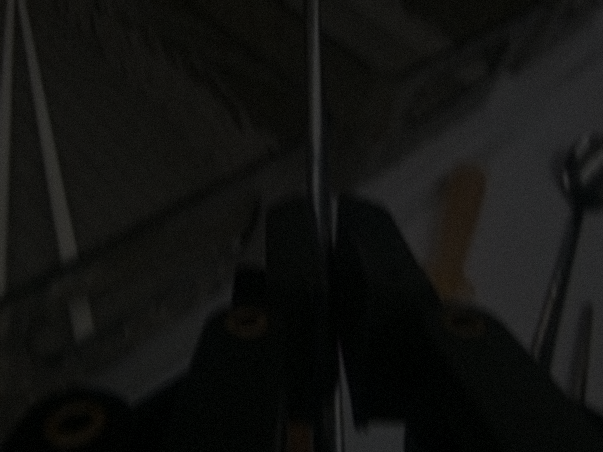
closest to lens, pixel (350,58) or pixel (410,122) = Pixel (350,58).
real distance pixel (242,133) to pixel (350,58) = 5.6 cm.
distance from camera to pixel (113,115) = 26.3 cm.
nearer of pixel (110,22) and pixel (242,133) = Pixel (242,133).
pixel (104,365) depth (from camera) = 18.4 cm.
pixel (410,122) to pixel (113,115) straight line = 15.2 cm.
